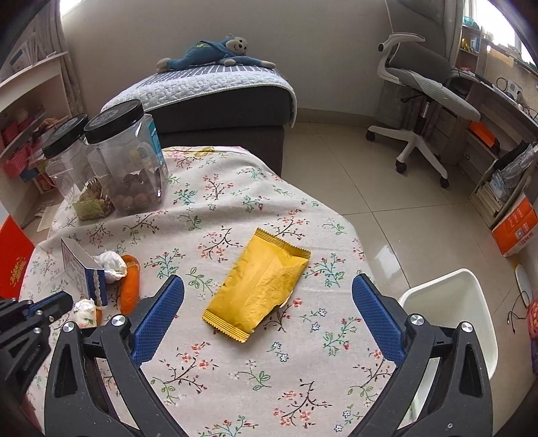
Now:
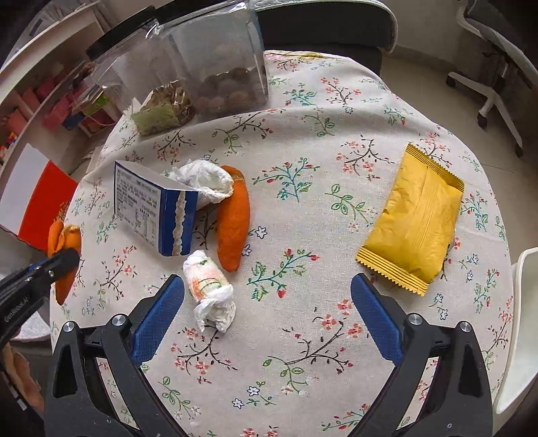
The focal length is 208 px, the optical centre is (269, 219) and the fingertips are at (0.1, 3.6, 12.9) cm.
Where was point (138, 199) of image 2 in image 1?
[75, 268]
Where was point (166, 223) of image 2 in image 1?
[90, 287]
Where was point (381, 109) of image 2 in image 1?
[240, 201]
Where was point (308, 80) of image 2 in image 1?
[193, 179]
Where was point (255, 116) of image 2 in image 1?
[148, 216]
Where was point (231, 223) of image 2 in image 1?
[126, 293]
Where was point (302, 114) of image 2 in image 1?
[178, 214]
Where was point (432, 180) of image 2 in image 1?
[269, 256]
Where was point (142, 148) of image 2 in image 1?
[79, 232]
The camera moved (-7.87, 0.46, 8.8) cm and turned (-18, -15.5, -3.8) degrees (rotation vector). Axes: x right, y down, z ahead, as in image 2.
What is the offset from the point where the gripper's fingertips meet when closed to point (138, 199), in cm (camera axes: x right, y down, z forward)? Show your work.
Same point in image 1: (75, 268)
Lens distortion: too large to triangulate
Estimated depth ≈ 14.5 cm
Right of the camera ≈ -10.7 cm
Down from the camera ≈ -1.6 cm
Offset = (right, down, depth) − fingertips = (-10.7, -1.6, 14.5) − (0.1, 3.6, 12.9) = (-10.8, -5.2, 1.6) cm
If I closed now, would that point be between the fingertips? no
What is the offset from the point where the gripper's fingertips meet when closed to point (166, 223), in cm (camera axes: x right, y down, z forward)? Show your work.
Same point in image 1: (90, 287)
Lens distortion: too large to triangulate
Estimated depth ≈ 13.8 cm
Right of the camera ≈ -7.5 cm
Down from the camera ≈ 0.3 cm
Offset = (right, down, depth) − fingertips = (-7.5, 0.3, 13.8) − (0.1, 3.6, 12.9) = (-7.6, -3.3, 0.9) cm
If I closed now, would that point be between the fingertips? no
